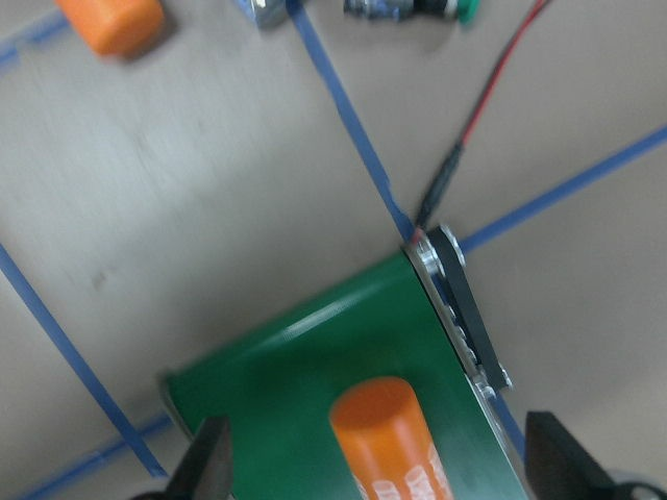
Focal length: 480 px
How far should I advance the hand so its fingertips are level with the orange cylinder at pixel (378, 424)? Answer in centimeters.
approx. 7.6 cm
L/R offset to the orange cylinder at pixel (378, 424) from the tips? Answer in centimeters.
right by 0.8 cm
